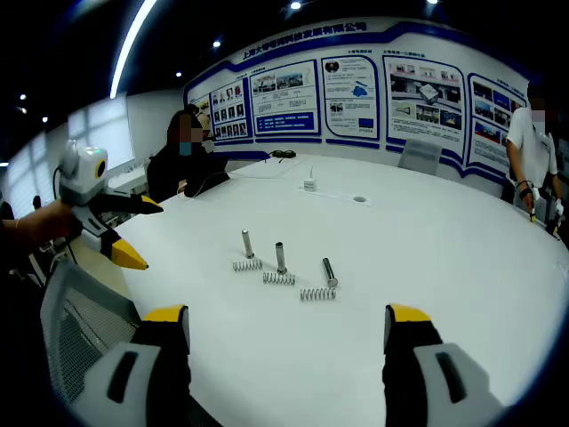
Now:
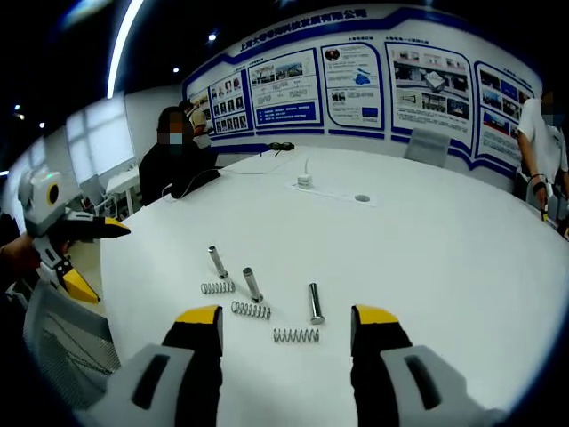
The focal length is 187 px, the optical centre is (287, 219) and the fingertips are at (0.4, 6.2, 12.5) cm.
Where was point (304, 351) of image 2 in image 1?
[324, 306]
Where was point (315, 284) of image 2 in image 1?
[327, 259]
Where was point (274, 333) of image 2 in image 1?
[300, 293]
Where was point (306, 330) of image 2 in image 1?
[325, 289]
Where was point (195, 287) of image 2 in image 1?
[226, 266]
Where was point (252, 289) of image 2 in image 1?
[280, 262]
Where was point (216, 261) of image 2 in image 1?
[246, 242]
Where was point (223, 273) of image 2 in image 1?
[250, 254]
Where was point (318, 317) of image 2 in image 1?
[333, 279]
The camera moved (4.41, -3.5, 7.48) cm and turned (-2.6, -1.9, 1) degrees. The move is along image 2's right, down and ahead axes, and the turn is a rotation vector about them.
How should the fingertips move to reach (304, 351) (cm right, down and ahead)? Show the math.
Same point in image 1: (324, 306)
Lens distortion: too large to triangulate
Depth ≈ 16.8 cm
Right of the camera ≈ 1.8 cm
Down from the camera ≈ 14.5 cm
From the fingertips = (right, down, depth) - fingertips = (1.8, 14.5, 16.8) - (0.4, 6.2, 12.5) = (1.4, 8.3, 4.3) cm
Between the fingers? no
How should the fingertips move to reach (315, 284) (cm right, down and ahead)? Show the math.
Same point in image 1: (327, 259)
Lens distortion: too large to triangulate
Depth ≈ 24.0 cm
Right of the camera ≈ 3.7 cm
Down from the camera ≈ 8.8 cm
From the fingertips = (right, down, depth) - fingertips = (3.7, 8.8, 24.0) - (0.4, 6.2, 12.5) = (3.3, 2.6, 11.5) cm
Between the fingers? no
